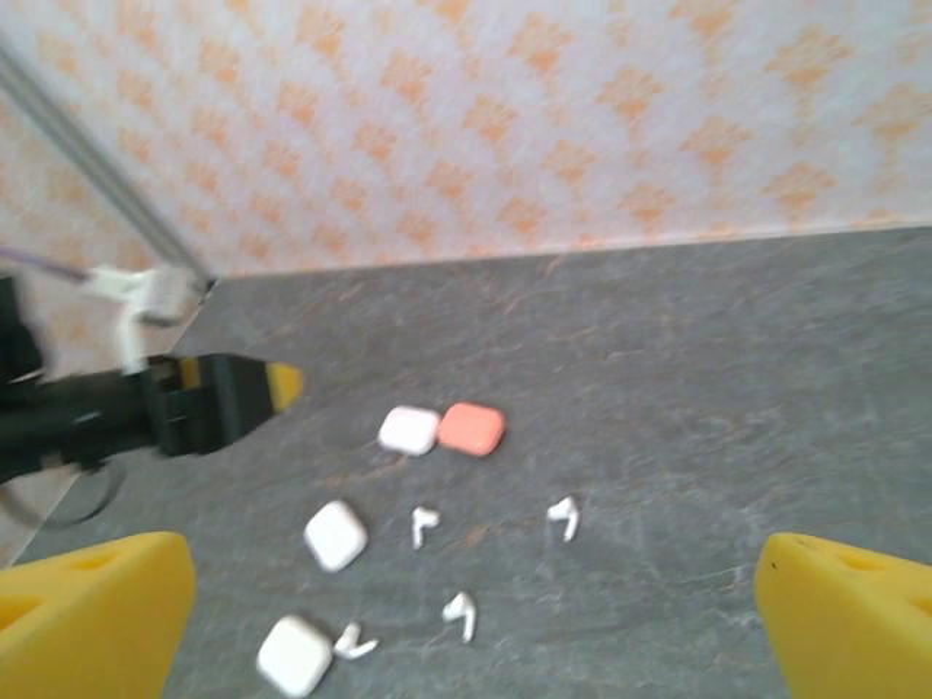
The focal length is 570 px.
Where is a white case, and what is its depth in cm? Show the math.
Location: (409, 430)
Endpoints: (404, 454), (412, 406)
Apparent size = sqrt((412 - 404)^2 + (454 - 406)^2) = 49 px
Actual size ≈ 4.6 cm
Distance from the camera = focal length * actual size / apparent size = 570 * 4.6 / 49 = 53.5 cm
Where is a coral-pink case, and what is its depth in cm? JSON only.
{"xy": [471, 428], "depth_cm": 51.3}
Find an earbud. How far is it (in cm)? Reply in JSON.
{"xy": [350, 640], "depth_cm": 43.4}
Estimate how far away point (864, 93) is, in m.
0.470
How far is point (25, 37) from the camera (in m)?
0.674
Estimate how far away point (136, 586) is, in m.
0.079
